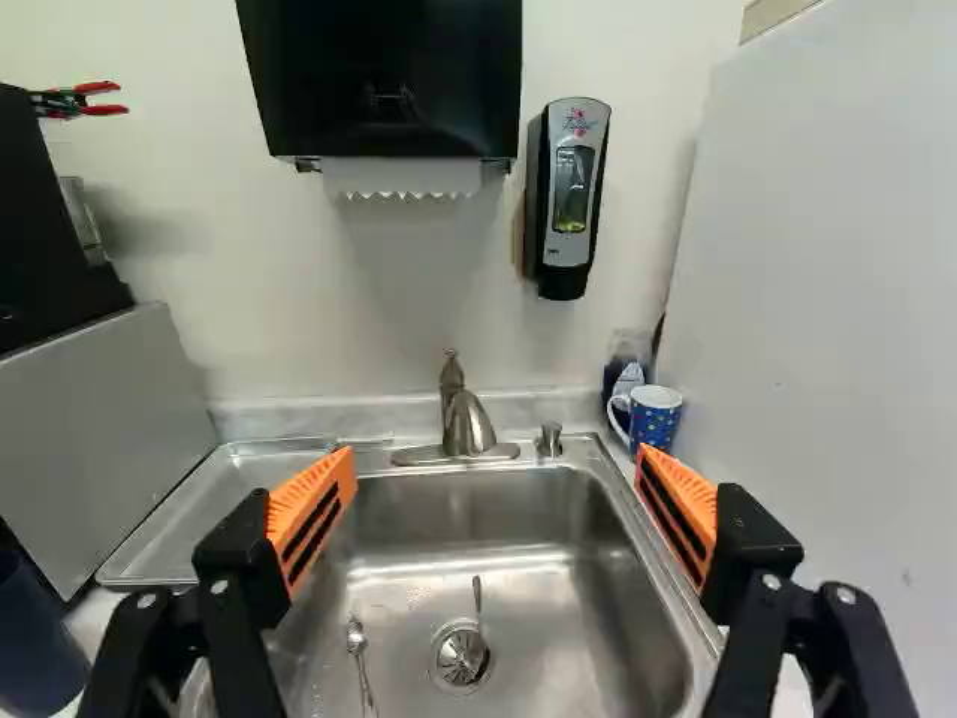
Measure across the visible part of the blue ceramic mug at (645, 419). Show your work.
Actual size ≈ 13.2 cm
Opposite edges: (611, 427), (680, 413)
Size in pixels = √((680 - 611)² + (427 - 413)²) = 70 px
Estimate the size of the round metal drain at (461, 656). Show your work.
Actual size ≈ 9.9 cm
Opposite edges: (430, 672), (486, 644)
Size in pixels = √((486 - 430)² + (672 - 644)²) = 63 px
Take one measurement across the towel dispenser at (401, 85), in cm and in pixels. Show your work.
Actual size ≈ 28.9 cm
Opposite edges: (253, 85), (519, 85)
Size in pixels = 519 - 253 = 266 px
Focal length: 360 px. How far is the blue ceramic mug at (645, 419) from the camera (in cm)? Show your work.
Distance from the camera = focal length · actual size / size in pixels = 360 · 13.2 / 70 = 67.9 cm
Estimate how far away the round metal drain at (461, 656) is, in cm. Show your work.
Distance from the camera = focal length · actual size / size in pixels = 360 · 9.9 / 63 = 56.6 cm
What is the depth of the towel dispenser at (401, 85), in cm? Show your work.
Distance from the camera = focal length · actual size / size in pixels = 360 · 28.9 / 266 = 39.1 cm
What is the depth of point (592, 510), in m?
0.669
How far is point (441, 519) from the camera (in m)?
0.715
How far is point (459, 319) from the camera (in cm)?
73.0
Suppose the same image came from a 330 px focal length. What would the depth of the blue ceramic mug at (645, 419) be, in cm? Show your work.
Distance from the camera = focal length · actual size / size in pixels = 330 · 13.2 / 70 = 62.2 cm
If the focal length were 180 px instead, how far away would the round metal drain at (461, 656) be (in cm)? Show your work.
Distance from the camera = focal length · actual size / size in pixels = 180 · 9.9 / 63 = 28.3 cm
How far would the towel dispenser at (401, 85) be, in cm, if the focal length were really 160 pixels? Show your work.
Distance from the camera = focal length · actual size / size in pixels = 160 · 28.9 / 266 = 17.4 cm
